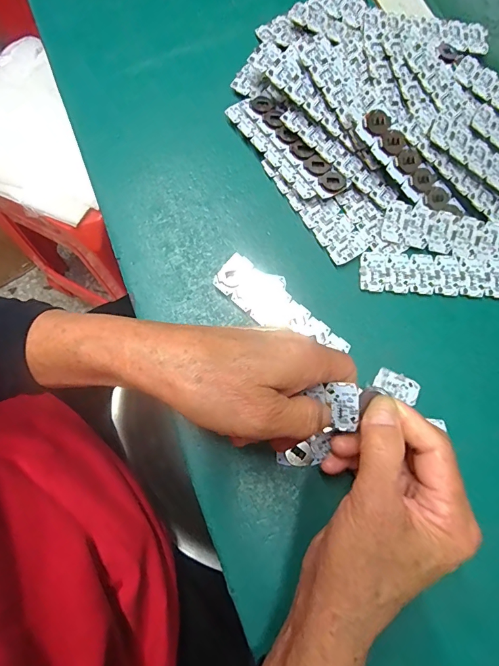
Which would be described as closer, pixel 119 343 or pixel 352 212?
pixel 119 343

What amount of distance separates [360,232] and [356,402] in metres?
0.14

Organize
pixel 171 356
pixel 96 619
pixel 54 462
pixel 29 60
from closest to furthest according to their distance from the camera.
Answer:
1. pixel 171 356
2. pixel 96 619
3. pixel 54 462
4. pixel 29 60

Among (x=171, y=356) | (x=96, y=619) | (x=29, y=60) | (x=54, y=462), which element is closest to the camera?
(x=171, y=356)

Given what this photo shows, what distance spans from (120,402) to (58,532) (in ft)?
0.75

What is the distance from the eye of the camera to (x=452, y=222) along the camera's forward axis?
0.958 feet

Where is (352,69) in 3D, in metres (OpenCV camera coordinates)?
(0.079, -0.202, 0.295)

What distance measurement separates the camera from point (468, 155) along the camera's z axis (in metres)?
0.28

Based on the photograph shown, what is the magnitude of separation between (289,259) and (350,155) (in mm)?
94

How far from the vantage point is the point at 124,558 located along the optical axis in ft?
1.05

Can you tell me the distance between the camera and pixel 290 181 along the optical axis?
30.4 centimetres

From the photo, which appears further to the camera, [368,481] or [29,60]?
[29,60]

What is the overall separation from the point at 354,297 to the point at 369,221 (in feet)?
0.21

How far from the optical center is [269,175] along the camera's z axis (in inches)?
12.30

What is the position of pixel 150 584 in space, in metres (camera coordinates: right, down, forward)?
(-0.078, 0.197, 0.326)

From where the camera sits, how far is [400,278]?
0.959ft

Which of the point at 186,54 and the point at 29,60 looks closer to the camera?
the point at 186,54

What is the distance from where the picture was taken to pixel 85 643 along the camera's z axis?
253mm

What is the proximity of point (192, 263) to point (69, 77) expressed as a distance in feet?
0.69

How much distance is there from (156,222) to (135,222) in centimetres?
1.7

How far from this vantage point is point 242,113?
12.42 inches

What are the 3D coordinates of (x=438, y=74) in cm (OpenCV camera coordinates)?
(14.5, -19.8, 29.6)

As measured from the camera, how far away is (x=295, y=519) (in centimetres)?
26.4
